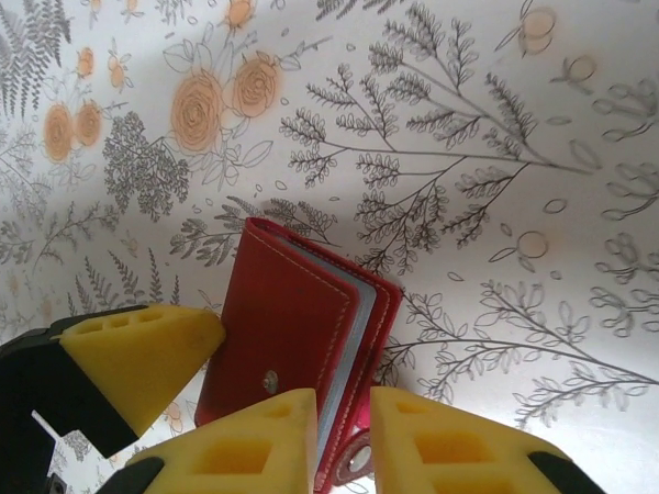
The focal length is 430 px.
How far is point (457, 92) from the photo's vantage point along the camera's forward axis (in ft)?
0.481

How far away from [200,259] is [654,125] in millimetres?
196

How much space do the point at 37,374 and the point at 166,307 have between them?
0.175 ft

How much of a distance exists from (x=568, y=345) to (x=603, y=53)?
88 millimetres

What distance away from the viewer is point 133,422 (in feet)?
0.616

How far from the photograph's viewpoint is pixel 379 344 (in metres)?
0.164

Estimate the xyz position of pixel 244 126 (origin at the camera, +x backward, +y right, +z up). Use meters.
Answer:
(-0.203, -0.040, 0.057)

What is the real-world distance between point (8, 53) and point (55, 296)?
19.8cm

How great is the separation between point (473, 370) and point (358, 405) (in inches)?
1.82

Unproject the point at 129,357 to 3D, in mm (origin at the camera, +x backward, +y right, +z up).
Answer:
(-180, -83, -46)

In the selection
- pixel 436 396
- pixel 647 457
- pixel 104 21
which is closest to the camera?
pixel 647 457

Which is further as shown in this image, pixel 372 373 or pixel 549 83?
pixel 372 373

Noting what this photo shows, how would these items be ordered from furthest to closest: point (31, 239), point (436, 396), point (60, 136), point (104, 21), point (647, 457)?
point (31, 239), point (60, 136), point (104, 21), point (436, 396), point (647, 457)

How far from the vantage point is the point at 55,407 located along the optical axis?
0.174 metres

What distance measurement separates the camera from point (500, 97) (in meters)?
0.139

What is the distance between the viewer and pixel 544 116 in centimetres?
13.2

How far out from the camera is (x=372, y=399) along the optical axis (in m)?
0.084

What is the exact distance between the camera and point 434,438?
0.232ft

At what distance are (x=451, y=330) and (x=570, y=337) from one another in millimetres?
38

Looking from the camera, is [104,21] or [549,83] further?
[104,21]

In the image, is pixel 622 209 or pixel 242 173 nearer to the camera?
pixel 622 209

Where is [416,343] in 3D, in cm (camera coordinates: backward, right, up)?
(-16.0, 3.3, -3.6)

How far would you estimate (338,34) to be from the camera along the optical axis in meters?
0.172
